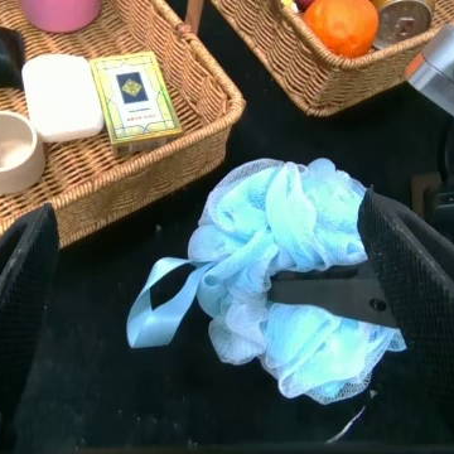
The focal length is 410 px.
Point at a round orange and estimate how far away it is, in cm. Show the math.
Location: (341, 19)
Endpoints: (310, 29), (377, 29)
Apparent size = 377 - 310 = 67 px
Physical size ≈ 6.1 cm
Distance from the camera = focal length * physical size / apparent size = 410 * 6.1 / 67 = 37.3 cm
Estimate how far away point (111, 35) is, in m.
0.416
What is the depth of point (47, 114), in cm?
32.9
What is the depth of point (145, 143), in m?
0.347
